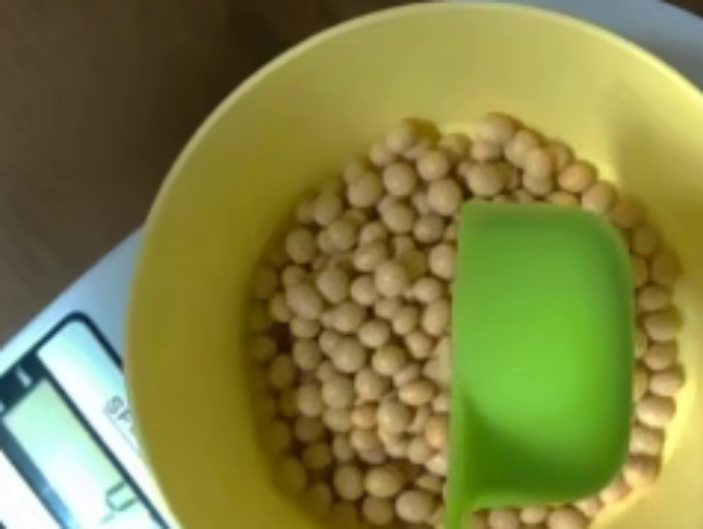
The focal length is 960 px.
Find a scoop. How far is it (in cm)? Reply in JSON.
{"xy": [542, 273], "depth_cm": 11.9}
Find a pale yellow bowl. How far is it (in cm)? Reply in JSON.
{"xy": [435, 60], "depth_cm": 17.7}
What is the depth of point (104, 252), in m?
0.26
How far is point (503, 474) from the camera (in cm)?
11.6
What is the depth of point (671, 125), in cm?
16.9
